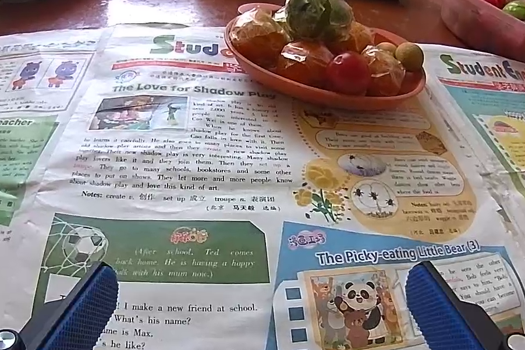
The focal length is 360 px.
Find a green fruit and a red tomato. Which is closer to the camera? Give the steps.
Green fruit: pixel (517, 9), depth ≈ 33.4 cm
Red tomato: pixel (348, 72), depth ≈ 20.8 cm
Compare the depths: 20.8 < 33.4
Closer to the camera: red tomato
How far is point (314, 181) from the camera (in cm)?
19.4
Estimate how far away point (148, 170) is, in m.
0.185
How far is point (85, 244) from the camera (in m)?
0.150
